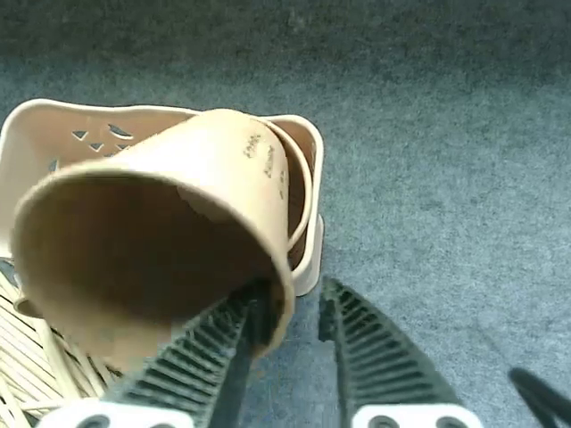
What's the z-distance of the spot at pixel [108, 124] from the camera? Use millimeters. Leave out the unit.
201

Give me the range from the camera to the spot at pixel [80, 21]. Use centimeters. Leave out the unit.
39.0

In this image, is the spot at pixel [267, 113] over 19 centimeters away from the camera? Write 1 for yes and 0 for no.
1

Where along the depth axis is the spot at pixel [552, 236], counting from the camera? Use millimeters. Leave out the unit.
310

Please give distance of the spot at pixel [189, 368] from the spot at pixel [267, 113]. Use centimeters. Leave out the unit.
29.1

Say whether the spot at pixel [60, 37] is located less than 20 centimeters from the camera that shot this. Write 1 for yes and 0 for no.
0

